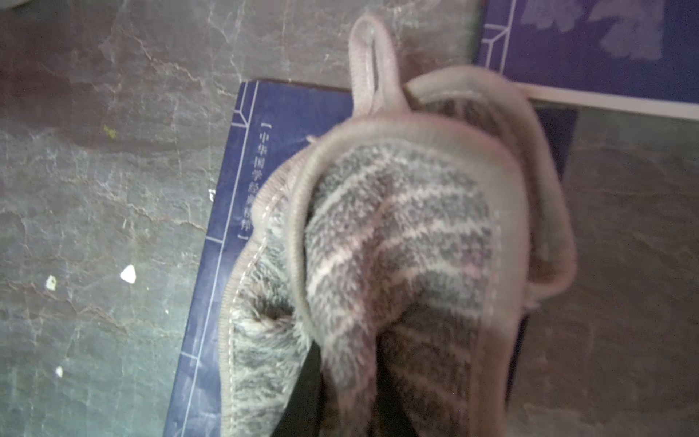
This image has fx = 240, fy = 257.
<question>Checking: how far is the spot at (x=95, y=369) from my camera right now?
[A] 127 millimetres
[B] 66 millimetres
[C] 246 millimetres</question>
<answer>A</answer>
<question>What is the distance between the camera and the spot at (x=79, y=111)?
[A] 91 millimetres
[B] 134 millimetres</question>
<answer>B</answer>
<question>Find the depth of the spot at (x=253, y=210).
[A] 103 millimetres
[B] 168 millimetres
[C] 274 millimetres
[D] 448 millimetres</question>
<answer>A</answer>
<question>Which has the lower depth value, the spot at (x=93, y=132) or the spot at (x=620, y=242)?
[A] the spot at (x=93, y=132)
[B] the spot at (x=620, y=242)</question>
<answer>B</answer>
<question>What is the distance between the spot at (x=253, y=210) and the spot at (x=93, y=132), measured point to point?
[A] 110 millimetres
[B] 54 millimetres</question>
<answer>A</answer>
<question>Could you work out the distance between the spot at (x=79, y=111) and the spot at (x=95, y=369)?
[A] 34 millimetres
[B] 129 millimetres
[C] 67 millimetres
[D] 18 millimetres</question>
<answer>B</answer>
